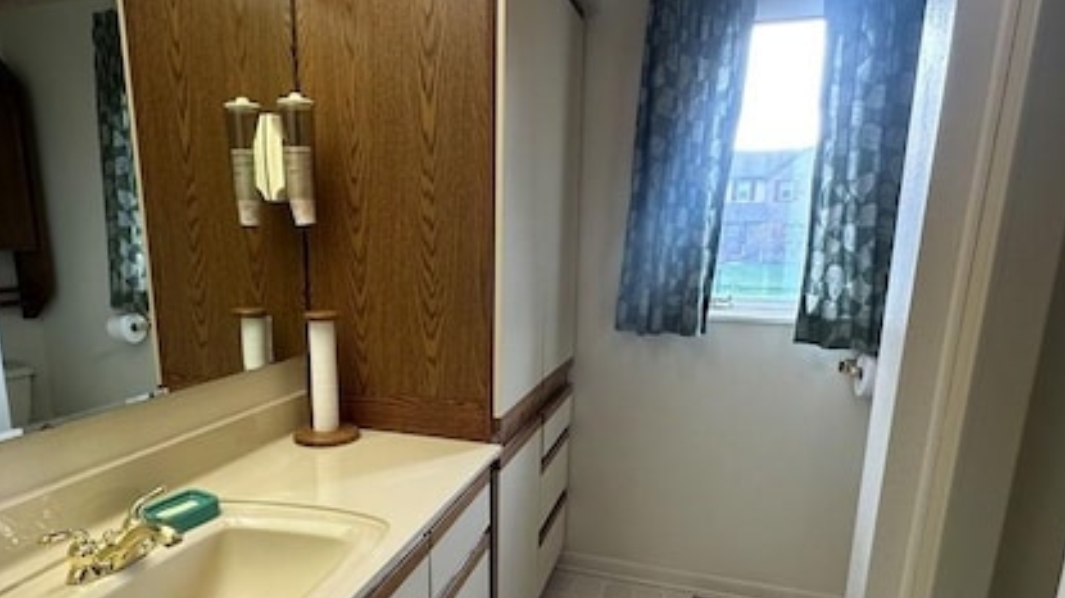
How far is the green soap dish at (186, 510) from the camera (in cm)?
115.6
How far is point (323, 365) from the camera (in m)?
1.681
